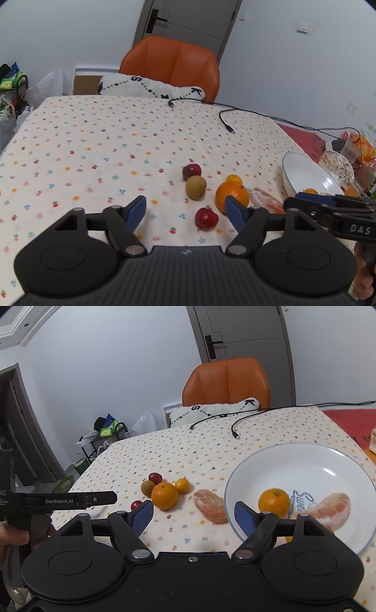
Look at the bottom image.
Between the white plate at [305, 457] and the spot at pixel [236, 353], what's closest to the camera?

The white plate at [305, 457] is nearer the lens.

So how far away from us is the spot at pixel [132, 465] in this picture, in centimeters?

About 41.6 cm.

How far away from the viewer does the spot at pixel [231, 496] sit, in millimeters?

Maybe 207 mm.

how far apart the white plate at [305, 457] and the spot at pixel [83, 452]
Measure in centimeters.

234.9 cm or so.

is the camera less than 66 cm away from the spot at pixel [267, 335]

No.

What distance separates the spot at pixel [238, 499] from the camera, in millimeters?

Estimated at 211 mm.

